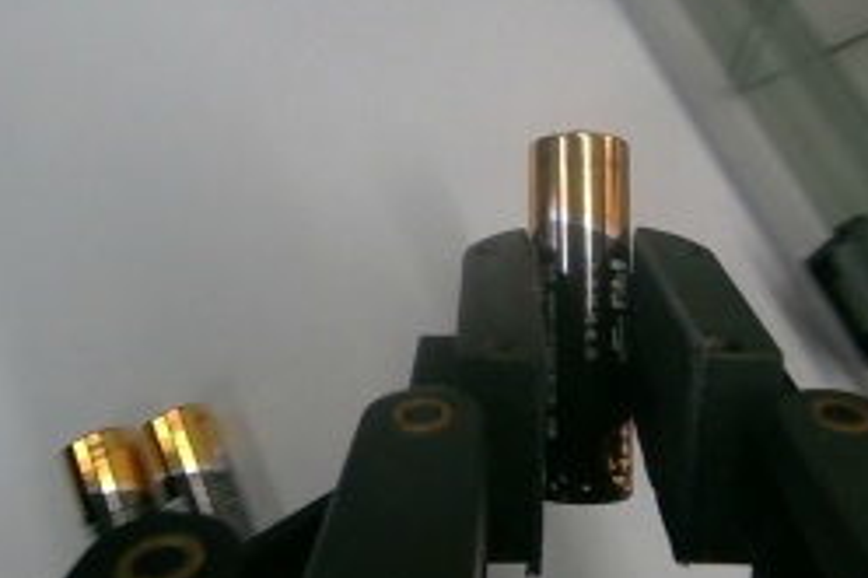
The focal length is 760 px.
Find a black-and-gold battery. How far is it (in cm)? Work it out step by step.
Position in the image: (183, 439)
Opposite edges: (159, 488), (228, 465)
Apparent span = √((228 − 159)² + (488 − 465)²) = 73 px
Real span ≈ 1.4 cm
Depth = focal length × real span / apparent span = 760 × 1.4 / 73 = 14.6 cm
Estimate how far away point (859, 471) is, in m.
0.06
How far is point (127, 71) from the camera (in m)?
0.20
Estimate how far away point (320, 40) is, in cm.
19.7
